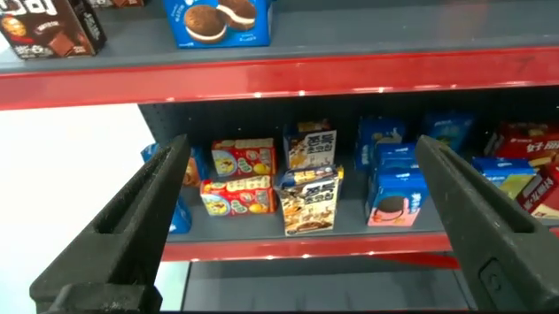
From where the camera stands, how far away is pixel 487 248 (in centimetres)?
8.3

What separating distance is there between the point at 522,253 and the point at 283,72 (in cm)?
27.3

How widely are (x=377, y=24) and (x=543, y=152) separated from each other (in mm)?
593

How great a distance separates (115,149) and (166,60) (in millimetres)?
588

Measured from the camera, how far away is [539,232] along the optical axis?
7.9 centimetres

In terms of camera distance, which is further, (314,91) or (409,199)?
(409,199)

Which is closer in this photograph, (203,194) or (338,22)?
(338,22)

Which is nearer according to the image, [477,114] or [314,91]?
[314,91]

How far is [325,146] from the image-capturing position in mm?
642

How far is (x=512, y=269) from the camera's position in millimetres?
74

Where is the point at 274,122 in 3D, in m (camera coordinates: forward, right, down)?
(0.750, -0.016, -0.087)

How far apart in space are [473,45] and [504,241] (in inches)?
12.12

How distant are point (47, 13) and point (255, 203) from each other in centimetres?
45.0

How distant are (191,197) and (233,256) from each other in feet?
0.56

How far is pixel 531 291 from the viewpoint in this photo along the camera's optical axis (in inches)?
2.70

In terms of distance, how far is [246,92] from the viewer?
0.32 m

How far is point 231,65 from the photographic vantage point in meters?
0.31

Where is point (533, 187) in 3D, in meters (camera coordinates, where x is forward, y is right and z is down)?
(0.615, 0.530, 0.065)

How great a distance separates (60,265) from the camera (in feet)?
0.23

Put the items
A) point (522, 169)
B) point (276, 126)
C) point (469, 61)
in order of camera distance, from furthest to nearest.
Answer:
point (276, 126) > point (522, 169) > point (469, 61)

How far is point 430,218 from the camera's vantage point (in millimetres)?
634

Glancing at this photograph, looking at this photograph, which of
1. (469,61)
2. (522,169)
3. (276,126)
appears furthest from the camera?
(276,126)

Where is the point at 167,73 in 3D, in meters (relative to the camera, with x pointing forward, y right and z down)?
(0.320, -0.122, -0.090)
